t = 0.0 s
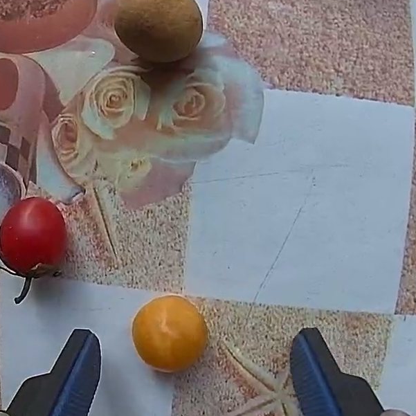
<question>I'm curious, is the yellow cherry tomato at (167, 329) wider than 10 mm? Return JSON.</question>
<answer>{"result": true}</answer>
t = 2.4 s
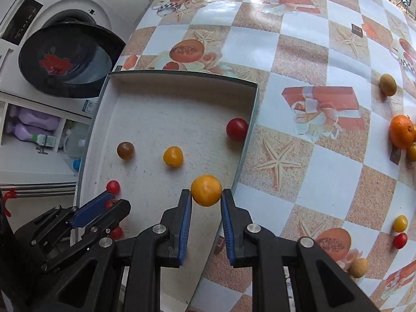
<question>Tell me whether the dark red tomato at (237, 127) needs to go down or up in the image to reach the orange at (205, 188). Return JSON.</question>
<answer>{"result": "down"}</answer>
